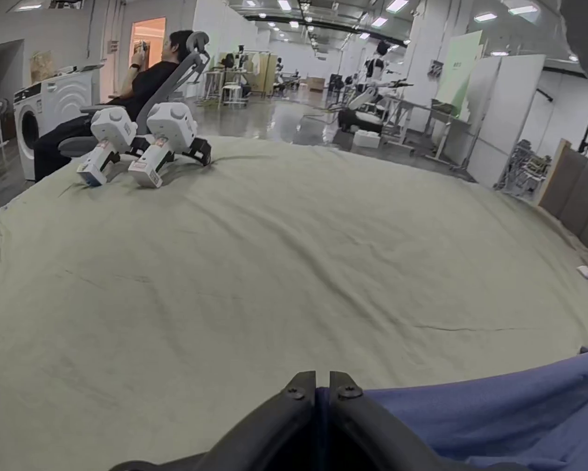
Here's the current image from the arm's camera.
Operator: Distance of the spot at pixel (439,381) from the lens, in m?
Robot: 0.225 m
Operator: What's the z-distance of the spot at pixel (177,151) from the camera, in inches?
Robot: 24.8 in
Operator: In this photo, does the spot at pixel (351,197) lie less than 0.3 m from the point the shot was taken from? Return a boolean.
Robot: false
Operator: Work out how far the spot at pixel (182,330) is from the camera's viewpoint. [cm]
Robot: 25.7 cm
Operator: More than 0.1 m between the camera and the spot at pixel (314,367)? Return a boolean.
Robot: true
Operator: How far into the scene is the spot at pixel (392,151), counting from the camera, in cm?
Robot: 336.2 cm
